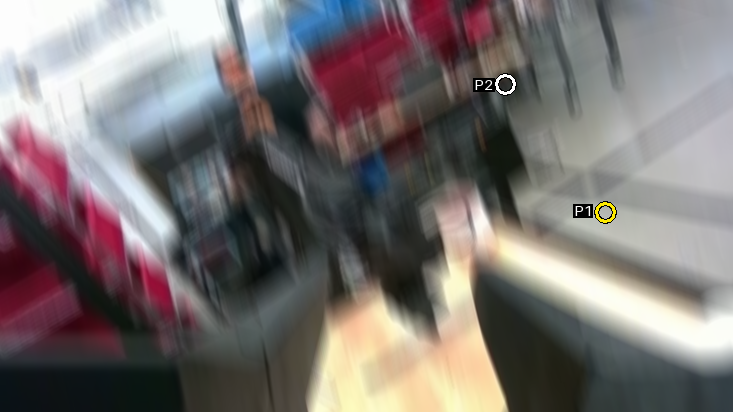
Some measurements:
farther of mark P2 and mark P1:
Mark P2
